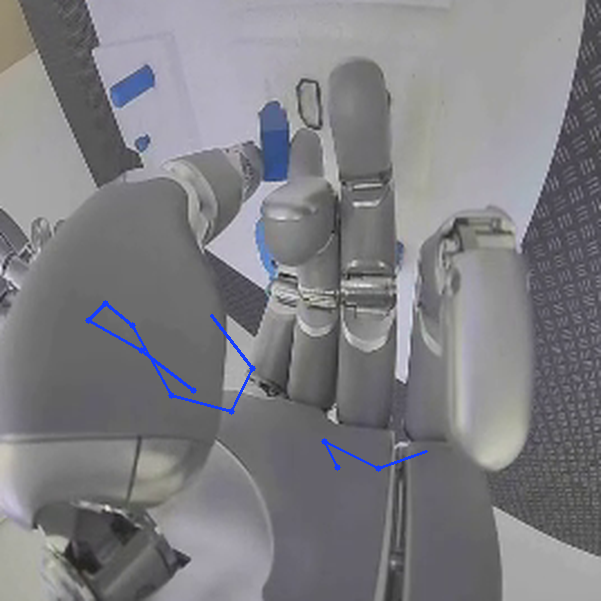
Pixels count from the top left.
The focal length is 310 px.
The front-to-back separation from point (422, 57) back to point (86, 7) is 10.3 centimetres.
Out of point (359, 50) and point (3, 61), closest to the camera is point (359, 50).
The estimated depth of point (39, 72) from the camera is 91.3 centimetres.
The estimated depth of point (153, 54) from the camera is 17.5 centimetres.
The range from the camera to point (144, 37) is 17.8 centimetres.
